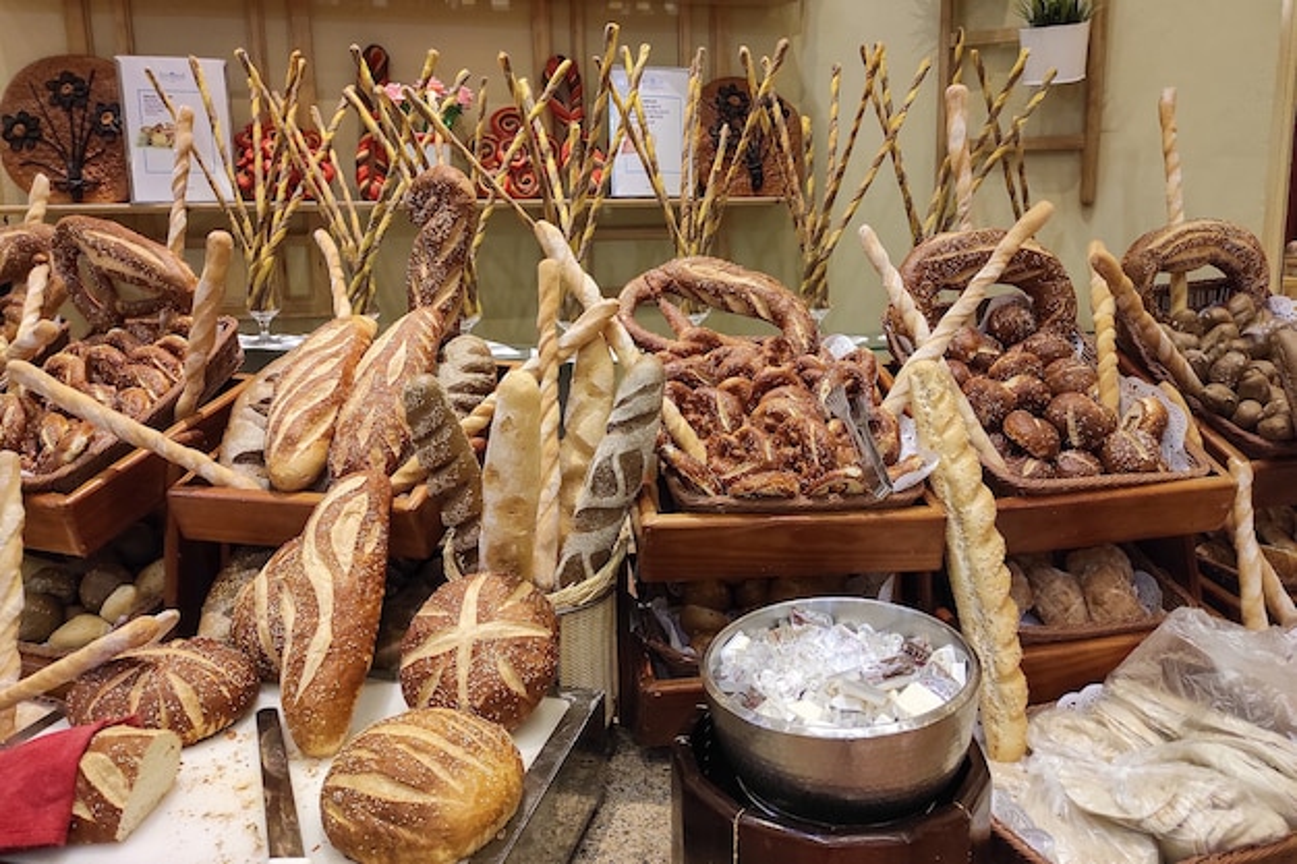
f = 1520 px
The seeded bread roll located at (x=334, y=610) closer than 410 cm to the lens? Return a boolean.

True

